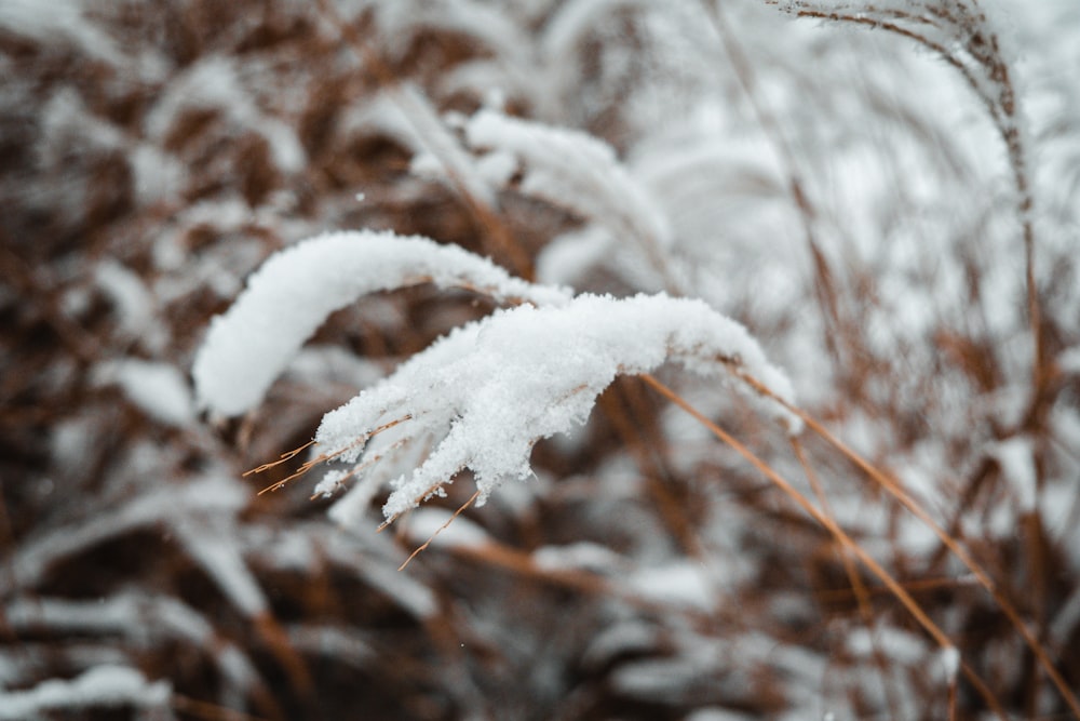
Can you estimate how wide the clump of snow at (532, 385) actually is?
A) 11 cm
B) 18 cm
C) 7 cm
D) 28 cm

C

What's the camera's distance to the clump of snow at (532, 385)?
A) 60 cm
B) 33 cm

B

